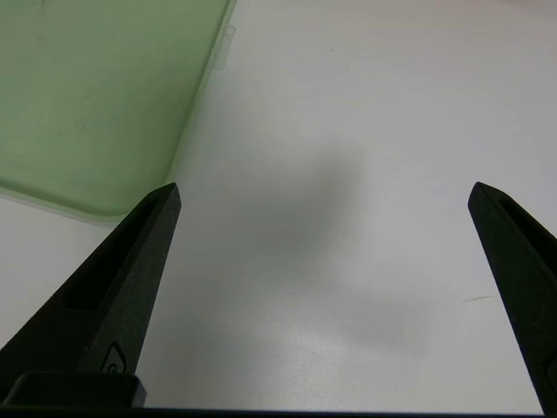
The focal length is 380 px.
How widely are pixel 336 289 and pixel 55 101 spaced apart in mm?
198

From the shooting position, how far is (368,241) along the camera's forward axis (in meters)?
0.229

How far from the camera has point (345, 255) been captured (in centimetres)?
22.6

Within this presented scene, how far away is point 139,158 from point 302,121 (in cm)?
10.0

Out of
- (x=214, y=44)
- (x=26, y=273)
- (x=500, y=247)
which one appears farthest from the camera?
(x=214, y=44)

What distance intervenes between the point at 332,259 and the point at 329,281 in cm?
1.3

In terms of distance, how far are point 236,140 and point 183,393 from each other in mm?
147

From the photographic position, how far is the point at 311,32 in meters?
0.245

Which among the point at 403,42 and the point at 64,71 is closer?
the point at 64,71

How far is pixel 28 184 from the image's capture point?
214 millimetres

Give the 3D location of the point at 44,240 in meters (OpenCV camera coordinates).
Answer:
(-0.129, 0.018, 0.212)

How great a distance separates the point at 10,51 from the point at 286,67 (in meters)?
0.162

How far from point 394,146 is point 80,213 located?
0.631 ft

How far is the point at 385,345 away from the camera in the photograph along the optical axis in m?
0.220

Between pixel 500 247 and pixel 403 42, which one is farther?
pixel 403 42

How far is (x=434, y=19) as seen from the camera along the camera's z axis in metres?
0.256

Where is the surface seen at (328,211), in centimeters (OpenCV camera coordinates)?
(3.1, 0.2, 22.9)

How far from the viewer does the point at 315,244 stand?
225 mm

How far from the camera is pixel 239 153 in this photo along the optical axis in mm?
229

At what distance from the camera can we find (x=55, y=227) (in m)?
0.213

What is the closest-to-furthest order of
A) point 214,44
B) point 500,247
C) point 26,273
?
point 500,247 < point 26,273 < point 214,44

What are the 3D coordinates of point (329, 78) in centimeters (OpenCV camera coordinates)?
(3.3, -8.4, 24.2)
